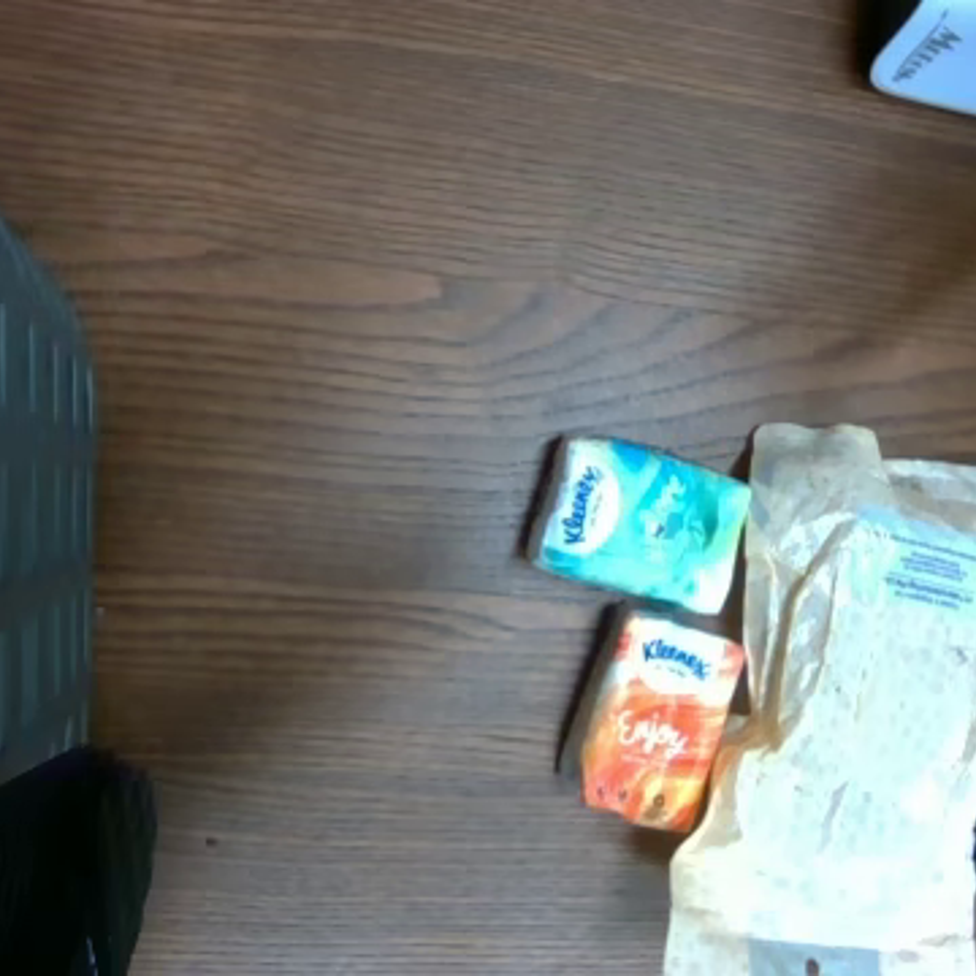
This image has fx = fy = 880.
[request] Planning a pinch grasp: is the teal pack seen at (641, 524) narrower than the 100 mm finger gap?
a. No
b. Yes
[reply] b. Yes
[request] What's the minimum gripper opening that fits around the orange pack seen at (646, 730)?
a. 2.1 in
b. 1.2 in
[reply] a. 2.1 in
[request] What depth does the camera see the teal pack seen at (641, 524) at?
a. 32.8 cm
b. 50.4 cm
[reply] a. 32.8 cm
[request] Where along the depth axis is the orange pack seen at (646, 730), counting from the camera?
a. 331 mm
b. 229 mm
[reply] a. 331 mm
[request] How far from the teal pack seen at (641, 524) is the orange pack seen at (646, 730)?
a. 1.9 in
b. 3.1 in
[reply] b. 3.1 in
